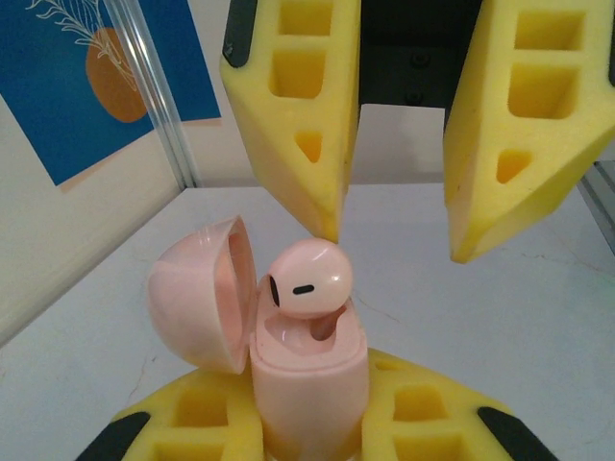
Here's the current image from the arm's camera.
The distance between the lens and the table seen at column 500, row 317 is 38 centimetres.
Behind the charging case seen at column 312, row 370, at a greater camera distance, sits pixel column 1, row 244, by 45 centimetres.
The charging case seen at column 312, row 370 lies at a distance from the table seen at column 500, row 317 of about 38 centimetres.
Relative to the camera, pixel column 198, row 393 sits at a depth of 7 centimetres.
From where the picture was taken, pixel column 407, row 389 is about 7 centimetres away.
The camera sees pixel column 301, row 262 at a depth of 7 centimetres.
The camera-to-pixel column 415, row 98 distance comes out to 13 centimetres.
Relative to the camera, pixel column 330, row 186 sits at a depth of 7 centimetres.
